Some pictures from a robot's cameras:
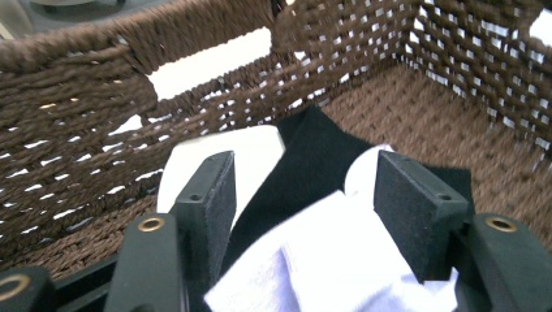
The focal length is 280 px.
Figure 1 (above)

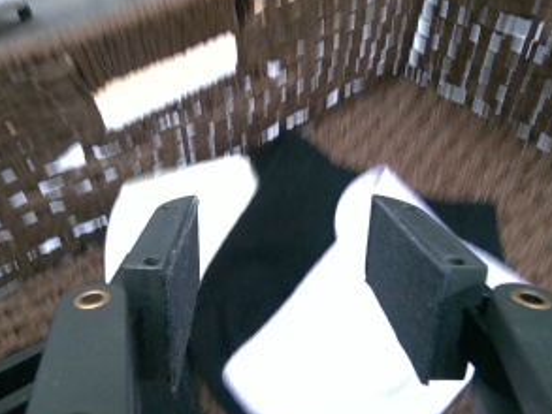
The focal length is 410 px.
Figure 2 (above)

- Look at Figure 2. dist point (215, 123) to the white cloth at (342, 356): 0.135 m
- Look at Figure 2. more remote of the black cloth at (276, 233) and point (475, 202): point (475, 202)
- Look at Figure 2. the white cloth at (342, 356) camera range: 0.165 m
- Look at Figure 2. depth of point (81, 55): 0.157 m
